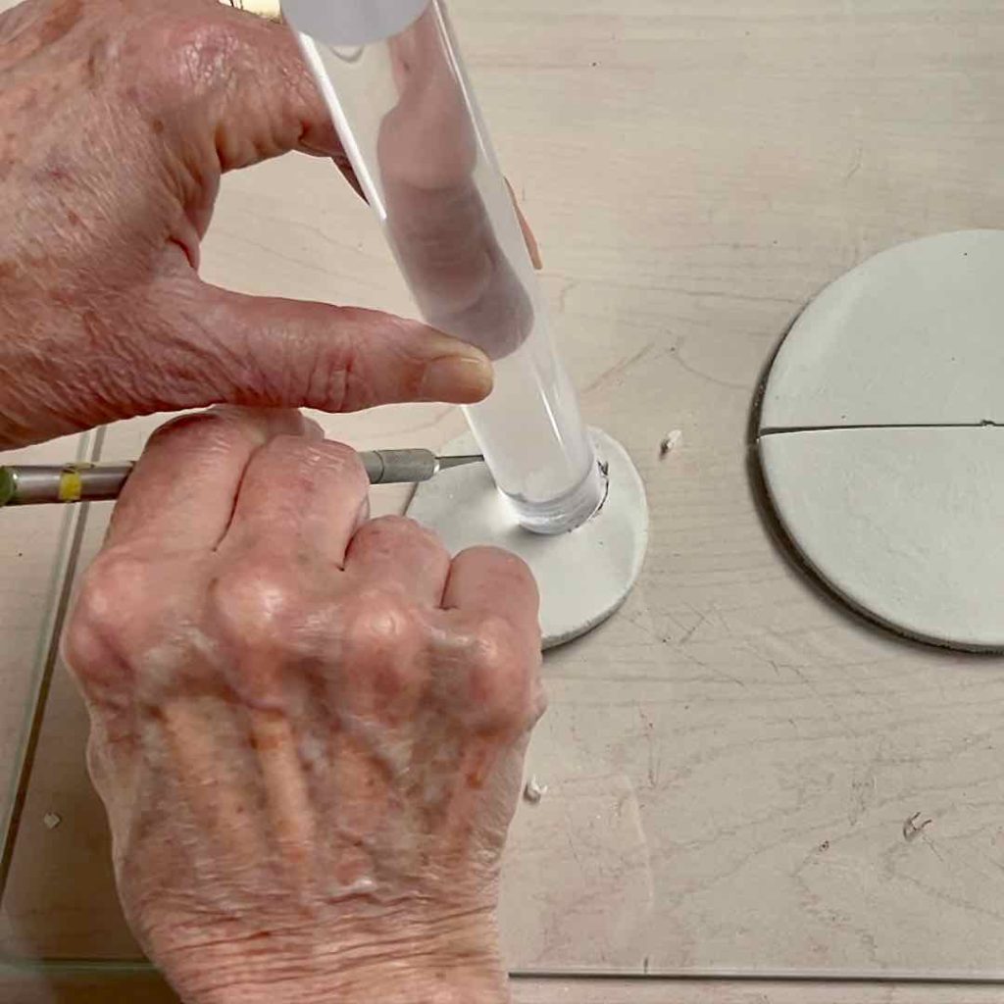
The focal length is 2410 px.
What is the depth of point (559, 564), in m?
0.560
